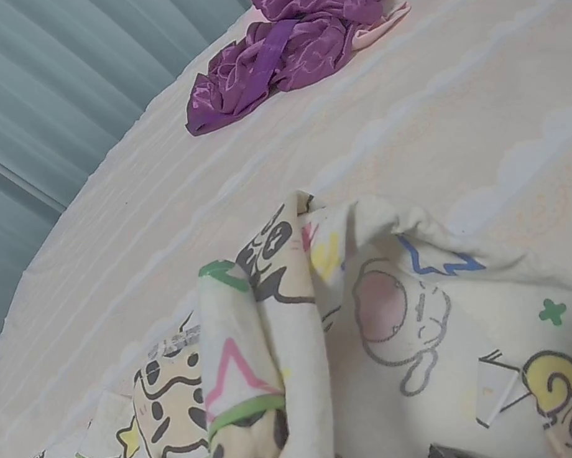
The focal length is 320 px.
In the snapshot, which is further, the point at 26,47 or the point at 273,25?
the point at 26,47

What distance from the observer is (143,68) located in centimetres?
127.1

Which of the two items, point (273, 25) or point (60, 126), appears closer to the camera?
point (273, 25)

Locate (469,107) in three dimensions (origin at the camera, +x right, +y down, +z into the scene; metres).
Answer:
(0.089, -0.062, 0.147)

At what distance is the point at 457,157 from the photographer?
133mm

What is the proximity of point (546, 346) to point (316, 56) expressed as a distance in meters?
0.265

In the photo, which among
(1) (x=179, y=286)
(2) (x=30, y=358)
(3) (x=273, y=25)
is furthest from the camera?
(2) (x=30, y=358)

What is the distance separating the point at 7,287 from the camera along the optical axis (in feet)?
4.677

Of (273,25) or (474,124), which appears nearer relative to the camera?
(474,124)

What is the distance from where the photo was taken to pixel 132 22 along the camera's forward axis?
1169 millimetres

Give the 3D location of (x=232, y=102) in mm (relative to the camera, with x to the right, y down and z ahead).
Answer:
(-50, -125, 311)

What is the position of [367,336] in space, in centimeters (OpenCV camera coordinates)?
(2.8, 3.6, 10.3)

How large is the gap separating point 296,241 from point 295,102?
0.210m

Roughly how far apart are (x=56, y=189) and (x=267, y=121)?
4.964ft

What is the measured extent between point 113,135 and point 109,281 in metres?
1.292

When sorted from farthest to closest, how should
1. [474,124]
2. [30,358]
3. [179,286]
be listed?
[30,358], [179,286], [474,124]

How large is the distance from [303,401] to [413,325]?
0.053m

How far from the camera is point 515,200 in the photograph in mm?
105

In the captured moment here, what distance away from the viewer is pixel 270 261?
0.284 ft

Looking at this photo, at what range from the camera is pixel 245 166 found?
248mm

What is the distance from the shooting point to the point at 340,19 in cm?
26.0

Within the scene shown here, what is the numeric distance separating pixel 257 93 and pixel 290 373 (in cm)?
29.1

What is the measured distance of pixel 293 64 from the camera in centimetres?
27.3
